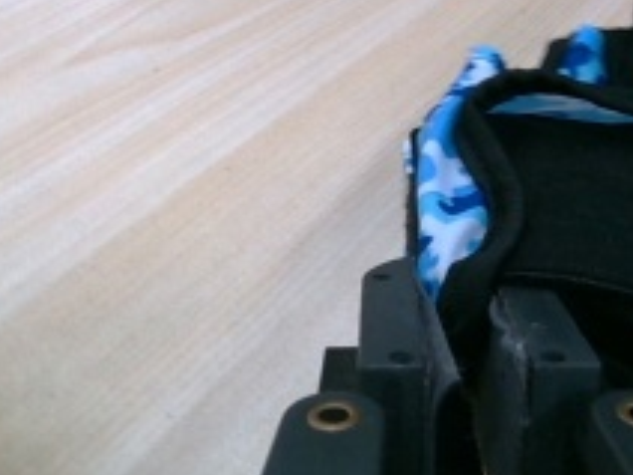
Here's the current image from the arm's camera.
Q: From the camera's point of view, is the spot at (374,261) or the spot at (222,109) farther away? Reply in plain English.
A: It's the spot at (222,109).
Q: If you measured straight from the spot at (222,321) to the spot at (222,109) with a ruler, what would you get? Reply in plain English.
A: Estimated: 7.8 cm.
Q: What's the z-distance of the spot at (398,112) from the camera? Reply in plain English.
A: The spot at (398,112) sits about 20.9 cm away.
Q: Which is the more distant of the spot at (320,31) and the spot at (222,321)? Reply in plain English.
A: The spot at (320,31), by depth.
